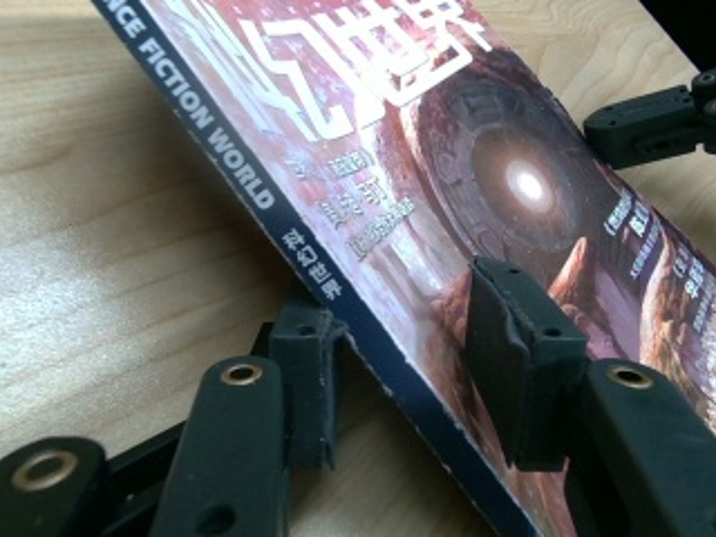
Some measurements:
I need to know: is pixel (484, 453) over 20 centimeters from the camera? Answer yes or no.
Answer:
No.
What's the extra depth of pixel (667, 253) beyond pixel (128, 164)? In cm, please. Roughly is fine.
Answer:
Around 9 centimeters.
how far is pixel (128, 164) from pixel (334, 318) in real life
In cm, please. Roughly is fine.
Answer:
Around 6 centimeters.
What distance is pixel (16, 173) from the camera at? In cm, please. Roughly is fine.
Answer:
Around 10 centimeters.
In three-dimensional space, how far apart are pixel (130, 294) and pixel (484, 453)? In cm, please. Roughly is fine.
Answer:
Around 7 centimeters.
Are the camera and pixel (334, 318) separated by more than 4.1 centimeters? Answer yes or no.
Answer:
Yes.
what is distance of pixel (54, 345) to the camera
In cm, please. Roughly is fine.
Answer:
Around 9 centimeters.
Kindly provide the distance between pixel (54, 345) and pixel (667, 253). In cm, please. Roughly is fine.
Answer:
Around 21 centimeters.
